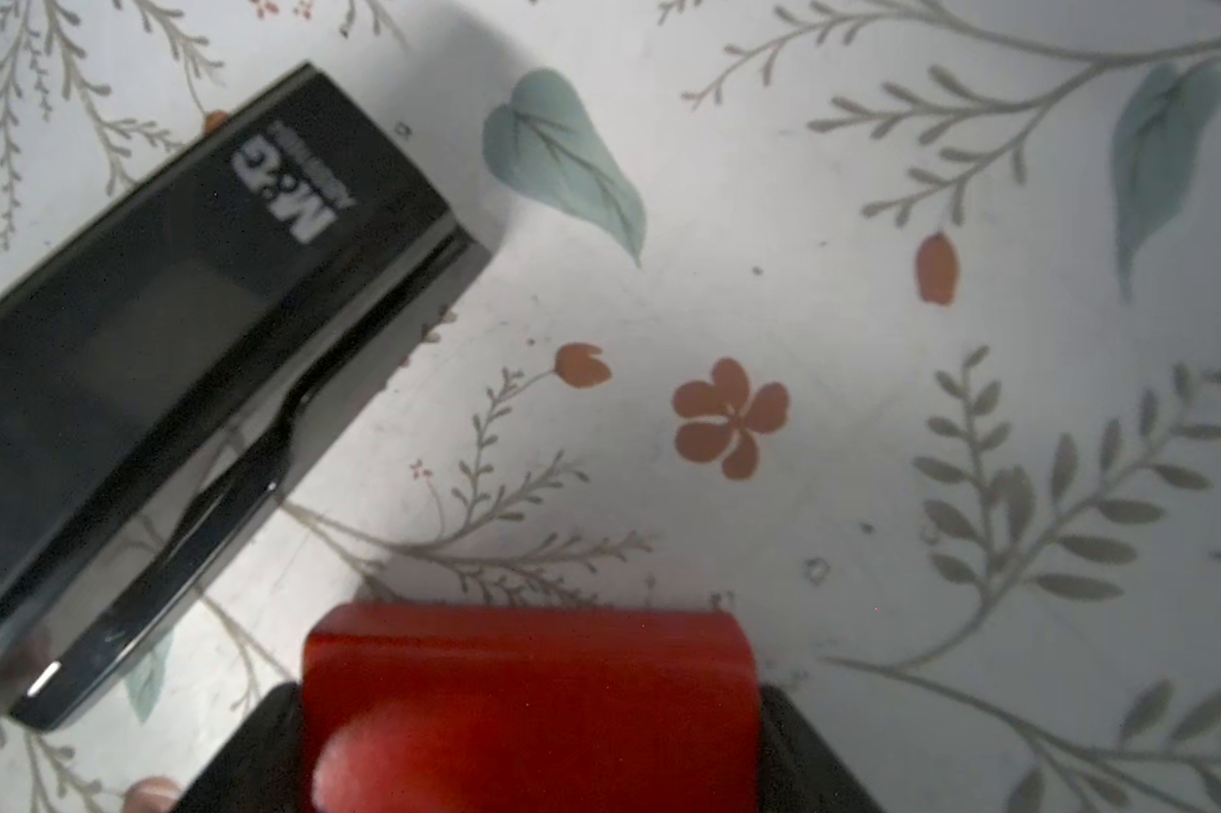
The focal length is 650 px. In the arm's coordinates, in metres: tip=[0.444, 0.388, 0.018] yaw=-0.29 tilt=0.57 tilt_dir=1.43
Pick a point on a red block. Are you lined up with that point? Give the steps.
Red block: pixel (531, 744)
Going straight down, the gripper lands at: (535, 724)
Offset right in the picture: about 0.000 m
Offset up in the picture: about 0.002 m
Picture right, in the arm's axes = (cos(yaw), sin(yaw)) = (cos(-0.29), sin(-0.29)) = (0.958, -0.286)
Picture up, in the arm's axes = (-sin(yaw), cos(yaw)) = (0.286, 0.958)
Move = offset right * picture right + offset up * picture up = 0.000 * (0.958, -0.286) + 0.002 * (0.286, 0.958) = (0.001, 0.002) m
Target = tip + move = (0.444, 0.388) + (0.001, 0.002) = (0.445, 0.390) m
Length of the move = sqrt(0.001^2 + 0.002^2) = 0.002 m
Lined up (within 0.02 m)? 0.002 < 0.02, so yes
